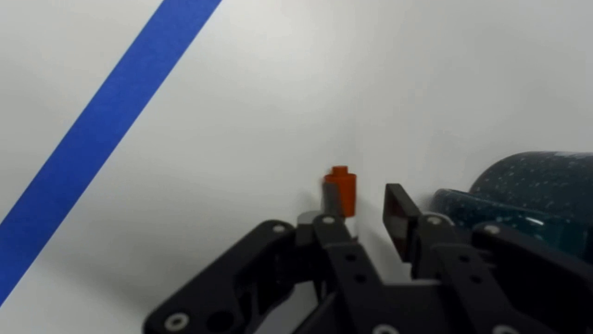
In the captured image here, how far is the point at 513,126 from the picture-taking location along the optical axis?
0.208 meters

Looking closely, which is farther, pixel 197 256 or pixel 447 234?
pixel 197 256

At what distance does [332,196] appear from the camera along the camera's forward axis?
5.87 inches

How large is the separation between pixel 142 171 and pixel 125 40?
0.068 metres

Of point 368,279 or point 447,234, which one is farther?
point 447,234

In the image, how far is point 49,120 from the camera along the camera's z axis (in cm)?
17.3

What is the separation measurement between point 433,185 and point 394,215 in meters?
0.060

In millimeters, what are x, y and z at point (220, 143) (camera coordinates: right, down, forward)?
(-42, -14, 185)

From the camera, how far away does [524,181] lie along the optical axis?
0.580 ft

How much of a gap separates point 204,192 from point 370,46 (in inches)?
4.88

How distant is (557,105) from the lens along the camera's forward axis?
0.211 metres

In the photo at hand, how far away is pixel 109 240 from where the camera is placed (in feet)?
0.597

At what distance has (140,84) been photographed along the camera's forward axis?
177 mm

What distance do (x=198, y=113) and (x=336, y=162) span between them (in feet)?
0.264

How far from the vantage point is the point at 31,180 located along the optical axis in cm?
17.4

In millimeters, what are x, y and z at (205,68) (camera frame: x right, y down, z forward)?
(-49, -53, 181)

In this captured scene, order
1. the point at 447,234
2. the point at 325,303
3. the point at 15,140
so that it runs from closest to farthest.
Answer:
the point at 325,303, the point at 447,234, the point at 15,140

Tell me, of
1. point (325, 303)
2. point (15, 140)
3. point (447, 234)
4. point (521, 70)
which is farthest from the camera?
point (521, 70)

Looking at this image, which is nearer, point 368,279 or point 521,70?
point 368,279

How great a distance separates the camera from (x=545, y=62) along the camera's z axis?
20.7 centimetres

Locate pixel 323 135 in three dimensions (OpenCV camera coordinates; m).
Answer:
(0.014, -0.019, 0.193)

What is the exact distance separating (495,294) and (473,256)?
1.8cm

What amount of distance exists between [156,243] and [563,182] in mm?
204
